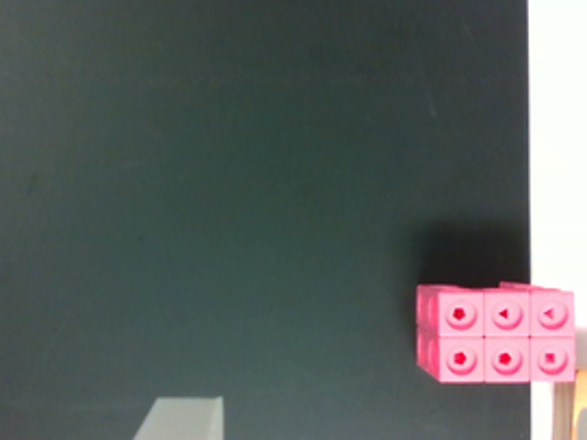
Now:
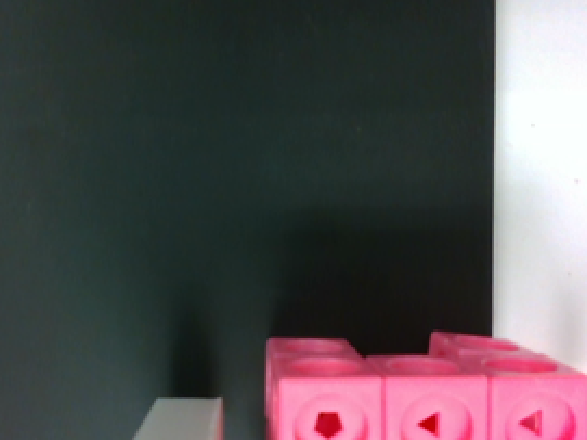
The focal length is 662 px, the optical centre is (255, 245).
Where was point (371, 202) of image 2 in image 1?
[468, 217]
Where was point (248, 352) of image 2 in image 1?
[406, 291]
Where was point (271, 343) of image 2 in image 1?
[420, 286]
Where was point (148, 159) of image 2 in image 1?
[358, 197]
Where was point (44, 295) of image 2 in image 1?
[307, 263]
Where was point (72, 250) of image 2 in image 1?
[321, 241]
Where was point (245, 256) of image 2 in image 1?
[405, 244]
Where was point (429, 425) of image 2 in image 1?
[504, 314]
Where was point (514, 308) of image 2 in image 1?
[541, 270]
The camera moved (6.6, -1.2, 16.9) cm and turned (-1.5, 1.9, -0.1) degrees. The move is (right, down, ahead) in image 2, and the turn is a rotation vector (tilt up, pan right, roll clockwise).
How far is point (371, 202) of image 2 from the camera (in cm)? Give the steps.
Same point in image 1: (468, 217)
Lens distortion: small
Without the rotation = (468, 217) rotated by (1.5, -1.9, 0.1) degrees = (444, 200)
Shift in x = 444 - 371 = 73 px
Pixels from centre = 444 - 255 = 189 px
Depth = (focal length * move right - pixels from centre * move ahead) / shift = (662 * 6.6 - 189 * 16.9) / 73 = (4369.2 - 3194.1) / 73 = 1175.1 / 73 = 16.1 cm
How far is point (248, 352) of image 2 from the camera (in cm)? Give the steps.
Same point in image 1: (406, 291)
Lens distortion: small
Without the rotation = (406, 291) rotated by (1.5, -1.9, 0.1) degrees = (383, 274)
Shift in x = 383 - 248 = 135 px
Pixels from centre = 383 - 255 = 128 px
Depth = (focal length * move right - pixels from centre * move ahead) / shift = (662 * 6.6 - 128 * 16.9) / 135 = (4369.2 - 2163.2) / 135 = 2206 / 135 = 16.3 cm
